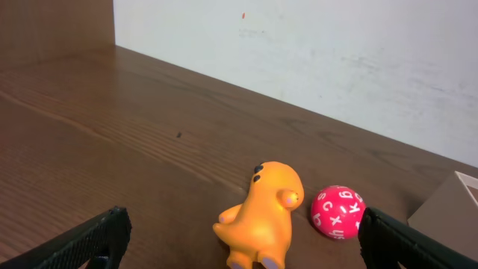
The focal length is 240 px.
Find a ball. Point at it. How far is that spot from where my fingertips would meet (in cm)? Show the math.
Where the fingertips would meet: pixel (238, 221), depth ≈ 9.5 cm
Ball: pixel (339, 206), depth ≈ 28.2 cm
Forward = object depth - fingertip depth = 28.2 - 9.5 = 18.7 cm
Right of the fingertips ≈ 11.5 cm
Down from the fingertips ≈ 4.9 cm
Straight-line distance = √(forward² + right² + down²) = √(18.7² + 11.5² + 4.9²) = 22.5 cm
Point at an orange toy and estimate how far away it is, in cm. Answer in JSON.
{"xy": [255, 227], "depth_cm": 22.1}
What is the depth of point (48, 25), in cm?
49.9
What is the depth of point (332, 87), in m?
0.564
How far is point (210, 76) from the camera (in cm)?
64.4
